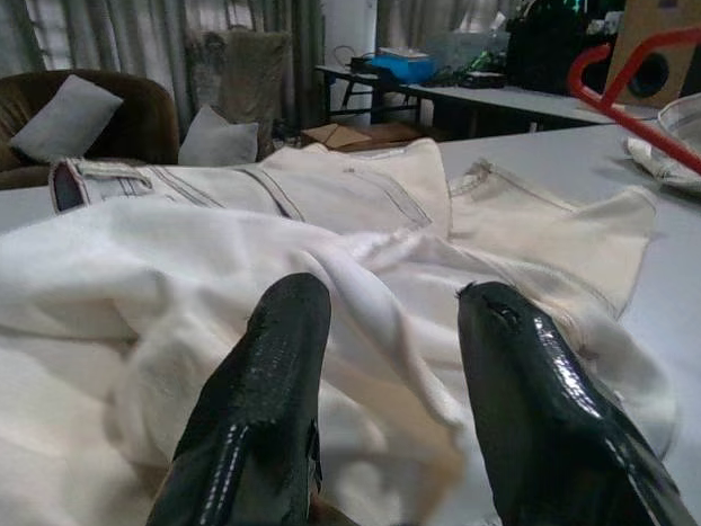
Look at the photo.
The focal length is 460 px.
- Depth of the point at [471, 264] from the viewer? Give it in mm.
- Roughly 256 millimetres
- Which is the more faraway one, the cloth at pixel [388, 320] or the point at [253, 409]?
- The cloth at pixel [388, 320]
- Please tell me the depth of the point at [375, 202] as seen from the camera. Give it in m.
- Roughly 0.393 metres
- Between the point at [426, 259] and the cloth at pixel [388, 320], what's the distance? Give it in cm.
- Roughly 12.5 centimetres
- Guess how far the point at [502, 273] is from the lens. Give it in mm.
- Roughly 259 millimetres
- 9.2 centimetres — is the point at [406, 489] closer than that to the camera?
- No
